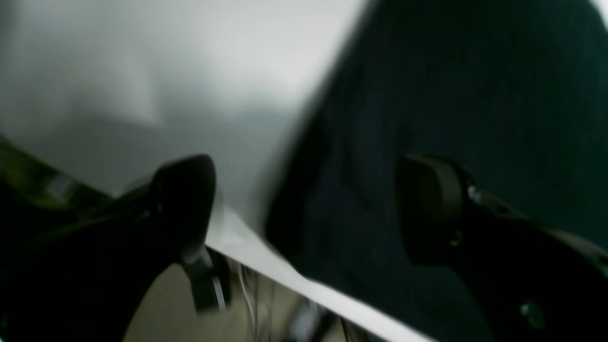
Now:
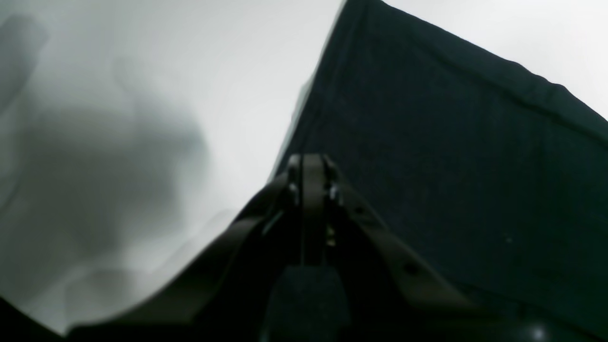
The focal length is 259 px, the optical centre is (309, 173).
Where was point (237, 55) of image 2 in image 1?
out of view
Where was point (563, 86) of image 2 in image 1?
out of view
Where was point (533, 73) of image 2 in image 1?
out of view
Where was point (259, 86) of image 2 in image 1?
out of view
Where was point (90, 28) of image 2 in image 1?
out of view
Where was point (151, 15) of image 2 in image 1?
out of view
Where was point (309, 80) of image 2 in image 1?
out of view
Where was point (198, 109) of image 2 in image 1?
out of view
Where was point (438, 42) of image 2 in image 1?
out of view
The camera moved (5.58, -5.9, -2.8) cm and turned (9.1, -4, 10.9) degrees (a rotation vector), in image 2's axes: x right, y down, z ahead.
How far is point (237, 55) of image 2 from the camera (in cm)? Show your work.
Match in image 1: out of view, so can't triangulate
Estimated depth ≈ 23.5 cm
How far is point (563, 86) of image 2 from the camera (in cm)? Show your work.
Match in image 1: out of view, so can't triangulate
Estimated depth ≈ 24.8 cm
